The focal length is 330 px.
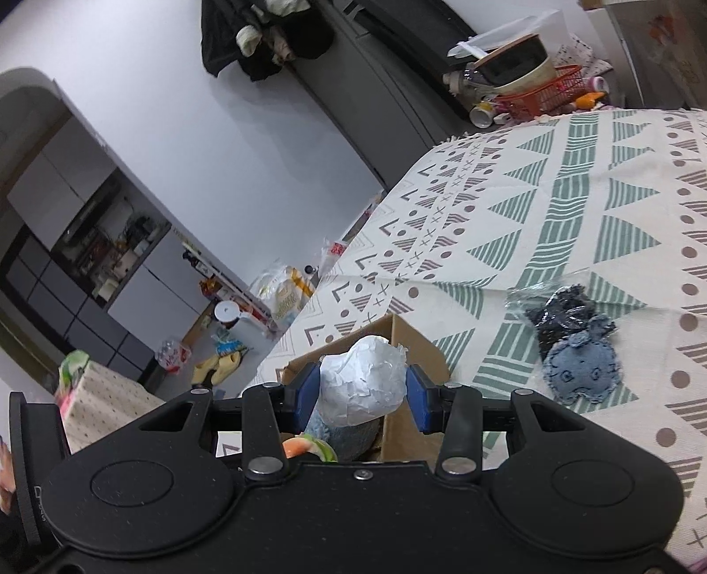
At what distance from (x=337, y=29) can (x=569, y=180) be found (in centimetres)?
117.3

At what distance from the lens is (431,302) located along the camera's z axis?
1.269ft

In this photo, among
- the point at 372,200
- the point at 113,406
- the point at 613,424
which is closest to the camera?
the point at 613,424

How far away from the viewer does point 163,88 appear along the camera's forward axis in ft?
3.310

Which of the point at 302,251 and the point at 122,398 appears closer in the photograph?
the point at 122,398

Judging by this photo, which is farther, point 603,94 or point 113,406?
point 113,406

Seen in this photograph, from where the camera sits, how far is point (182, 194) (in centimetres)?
117.0

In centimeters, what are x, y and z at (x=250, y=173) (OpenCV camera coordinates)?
(-49.4, -51.5, 132.8)

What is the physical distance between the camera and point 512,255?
1.174 feet

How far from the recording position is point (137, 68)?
906mm

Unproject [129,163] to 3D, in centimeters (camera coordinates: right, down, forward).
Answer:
(-94.5, -51.7, 101.2)

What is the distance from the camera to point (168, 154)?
43.30 inches

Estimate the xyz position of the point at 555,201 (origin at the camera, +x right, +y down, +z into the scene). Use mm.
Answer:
(242, -114, 355)

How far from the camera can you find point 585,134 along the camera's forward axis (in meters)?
0.388

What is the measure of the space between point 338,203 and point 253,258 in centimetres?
51.3

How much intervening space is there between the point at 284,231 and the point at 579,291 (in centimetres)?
136.3

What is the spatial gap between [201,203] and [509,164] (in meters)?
1.194

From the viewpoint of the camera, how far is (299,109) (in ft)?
4.644

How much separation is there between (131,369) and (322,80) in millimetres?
2751

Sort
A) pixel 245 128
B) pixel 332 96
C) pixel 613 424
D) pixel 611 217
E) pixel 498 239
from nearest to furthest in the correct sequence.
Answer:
pixel 613 424
pixel 611 217
pixel 498 239
pixel 245 128
pixel 332 96

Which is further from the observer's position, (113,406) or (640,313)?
(113,406)

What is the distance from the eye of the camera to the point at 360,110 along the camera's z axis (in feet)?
4.524

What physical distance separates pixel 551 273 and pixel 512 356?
9.5cm
